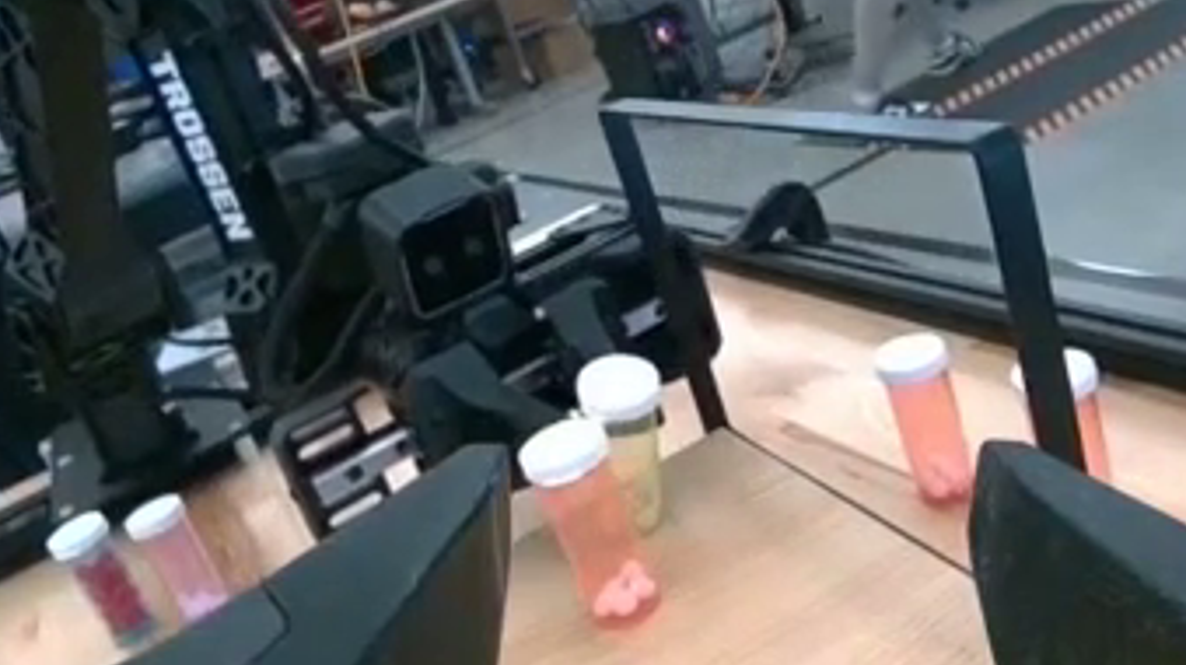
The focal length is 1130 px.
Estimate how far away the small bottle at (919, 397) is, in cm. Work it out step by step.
Real span ≈ 6.1 cm
Endpoints: (907, 338), (942, 502)
Span in the image = √((942 - 907)² + (502 - 338)²) = 168 px
Distance = focal length × real span / span in the image = 1130 × 6.1 / 168 = 41.0 cm
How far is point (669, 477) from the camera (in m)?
0.449
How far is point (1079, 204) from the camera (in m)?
2.530
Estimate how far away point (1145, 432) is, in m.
0.456
